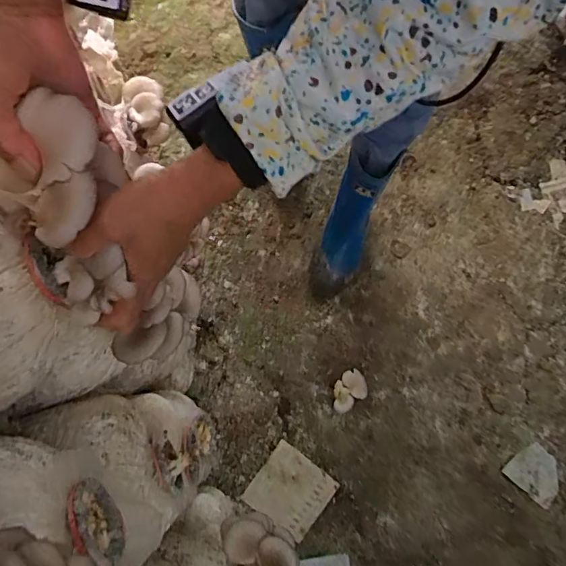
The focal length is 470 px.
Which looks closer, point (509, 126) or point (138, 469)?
point (138, 469)

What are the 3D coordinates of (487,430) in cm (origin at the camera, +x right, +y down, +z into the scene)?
(37.7, 27.1, 87.3)

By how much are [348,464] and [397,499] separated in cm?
10.6

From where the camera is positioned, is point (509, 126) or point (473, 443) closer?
point (473, 443)

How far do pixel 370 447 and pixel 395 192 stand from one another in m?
0.511

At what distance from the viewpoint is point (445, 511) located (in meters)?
0.835

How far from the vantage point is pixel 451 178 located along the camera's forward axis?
99.3 centimetres

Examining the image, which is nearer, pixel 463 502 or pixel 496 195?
pixel 463 502

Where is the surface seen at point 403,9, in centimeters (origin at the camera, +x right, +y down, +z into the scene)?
(6.0, -13.5, 23.4)

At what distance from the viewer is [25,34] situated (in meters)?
0.290

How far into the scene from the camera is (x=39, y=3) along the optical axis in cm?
29.4

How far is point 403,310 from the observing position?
92.0 cm

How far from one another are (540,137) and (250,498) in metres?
0.940

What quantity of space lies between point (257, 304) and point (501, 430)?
1.674ft

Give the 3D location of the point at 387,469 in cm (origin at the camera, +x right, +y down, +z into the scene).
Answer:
(19.0, 33.9, 85.9)

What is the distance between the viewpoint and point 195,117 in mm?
317

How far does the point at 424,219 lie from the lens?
98.7cm

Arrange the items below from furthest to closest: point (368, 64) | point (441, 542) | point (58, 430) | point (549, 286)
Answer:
1. point (549, 286)
2. point (441, 542)
3. point (58, 430)
4. point (368, 64)

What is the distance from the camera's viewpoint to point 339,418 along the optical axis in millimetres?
866

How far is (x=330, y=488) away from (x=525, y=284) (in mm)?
537

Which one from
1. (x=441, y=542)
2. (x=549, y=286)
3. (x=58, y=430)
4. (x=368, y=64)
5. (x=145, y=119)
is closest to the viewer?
(x=368, y=64)

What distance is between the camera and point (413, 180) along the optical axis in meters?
0.991

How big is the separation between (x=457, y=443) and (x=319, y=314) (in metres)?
0.346
